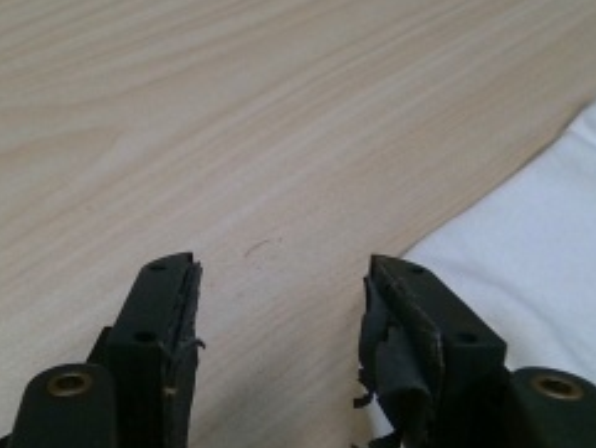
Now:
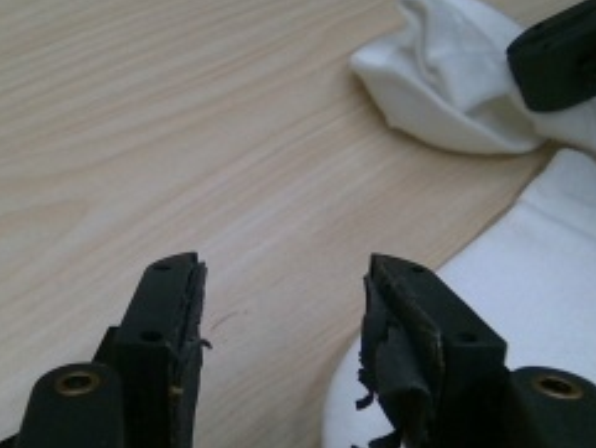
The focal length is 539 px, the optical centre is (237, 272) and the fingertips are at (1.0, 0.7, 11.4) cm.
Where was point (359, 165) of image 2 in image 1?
[400, 94]
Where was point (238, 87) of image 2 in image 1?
[273, 17]
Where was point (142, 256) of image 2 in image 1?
[173, 183]
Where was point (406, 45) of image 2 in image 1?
out of view
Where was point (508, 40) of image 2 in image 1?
out of view
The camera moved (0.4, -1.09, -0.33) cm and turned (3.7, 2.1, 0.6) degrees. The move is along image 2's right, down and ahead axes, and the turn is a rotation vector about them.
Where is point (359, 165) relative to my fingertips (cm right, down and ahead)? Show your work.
Match in image 1: (400, 94)
Lens distortion: small
With the camera's turn undone = (400, 94) rotated by (-3.7, -2.1, -0.6) degrees = (374, 132)
Parallax in y = 132 - 165 = -33 px
Pixels from centre = 132 - 272 = -140 px
Depth = (focal length · move down - pixels from centre · move ahead) / parallax = (539 · (-1.09) - (-140) · (-0.33)) / (-33) = (-587.51 - 46.2) / (-33) = -633.71 / (-33) = 19.2 cm
Right of the camera = (x - centre x) · depth / focal length = (359 - 237) · 19.2 / 539 = 4.3 cm
Down from the camera = (y - centre y) · depth / focal length = (165 - 272) · 19.2 / 539 = -3.8 cm
Offset = (right, down, depth) - fingertips = (4.3, -3.8, 19.2) - (1.0, 0.7, 11.4) = (3.3, -4.5, 7.8) cm
Between the fingers? no
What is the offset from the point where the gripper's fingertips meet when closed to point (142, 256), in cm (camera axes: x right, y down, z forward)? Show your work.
Match in image 1: (173, 183)
Lens distortion: small
With the camera's turn undone = (173, 183) rotated by (-3.7, -2.1, -0.6) degrees = (153, 219)
Parallax in y = 219 - 256 = -37 px
Pixels from centre = 219 - 272 = -53 px
Depth = (focal length · move down - pixels from centre · move ahead) / parallax = (539 · (-1.09) - (-53) · (-0.33)) / (-37) = (-587.51 - 17.49) / (-37) = -605 / (-37) = 16.4 cm
Right of the camera = (x - centre x) · depth / focal length = (142 - 237) · 16.4 / 539 = -2.9 cm
Down from the camera = (y - centre y) · depth / focal length = (256 - 272) · 16.4 / 539 = -0.5 cm
Offset = (right, down, depth) - fingertips = (-2.9, -0.5, 16.4) - (1.0, 0.7, 11.4) = (-3.9, -1.2, 5.0) cm
Between the fingers? no
